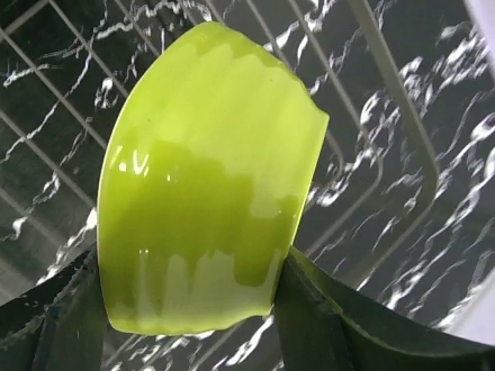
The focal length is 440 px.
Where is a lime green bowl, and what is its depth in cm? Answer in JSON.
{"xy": [217, 138], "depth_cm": 11.2}
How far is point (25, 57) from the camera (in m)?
0.255
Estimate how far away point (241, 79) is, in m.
0.120
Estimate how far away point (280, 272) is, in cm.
12.6
